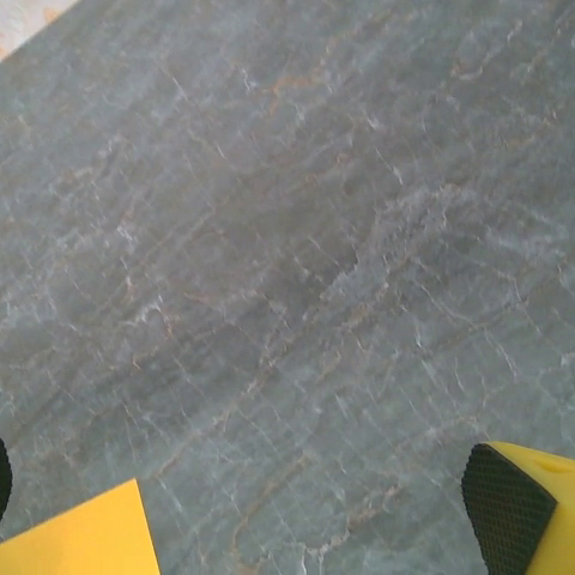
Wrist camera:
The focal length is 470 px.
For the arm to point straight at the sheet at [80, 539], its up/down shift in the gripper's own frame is 19.0 centimeters down.
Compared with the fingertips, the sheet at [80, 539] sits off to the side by 9.4 centimeters left.
